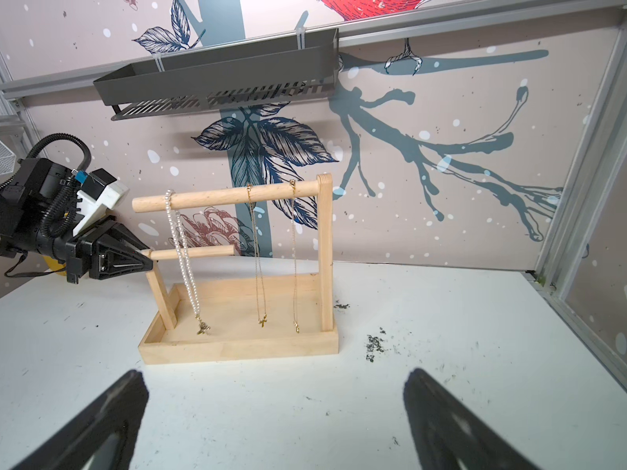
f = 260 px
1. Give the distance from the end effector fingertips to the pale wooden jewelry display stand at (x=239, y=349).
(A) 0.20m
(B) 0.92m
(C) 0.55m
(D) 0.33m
D
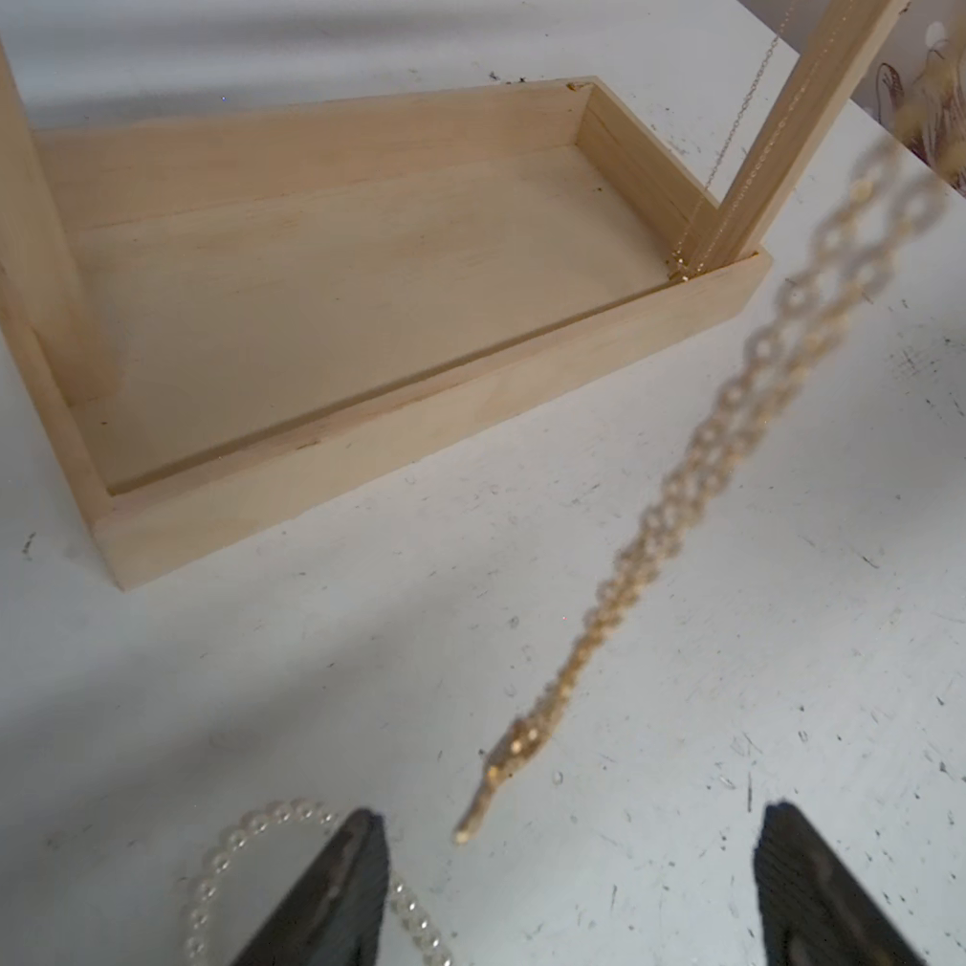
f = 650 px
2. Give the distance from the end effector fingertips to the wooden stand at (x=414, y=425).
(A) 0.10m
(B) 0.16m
B
